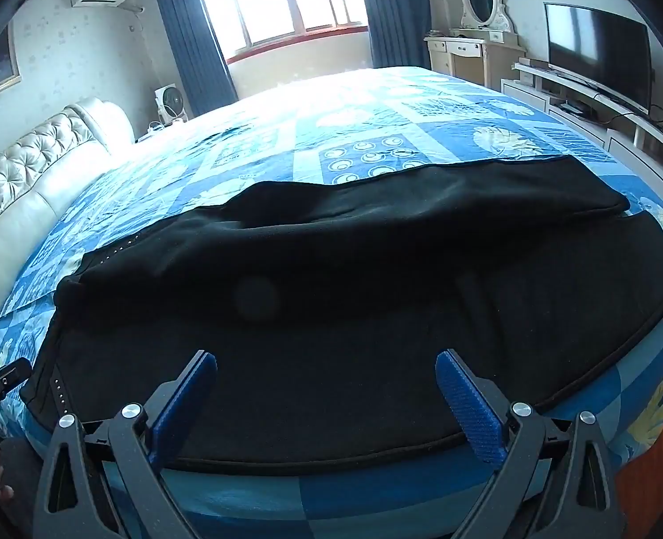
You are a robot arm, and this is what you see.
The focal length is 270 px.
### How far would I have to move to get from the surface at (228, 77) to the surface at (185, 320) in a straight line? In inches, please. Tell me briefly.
Somewhere around 115.0 inches.

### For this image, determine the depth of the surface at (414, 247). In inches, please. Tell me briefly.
Somewhere near 8.0 inches.

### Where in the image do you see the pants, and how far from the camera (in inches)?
(345, 312), 7.1 inches

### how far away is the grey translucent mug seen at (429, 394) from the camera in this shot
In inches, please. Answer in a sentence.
There isn't a grey translucent mug in this view.

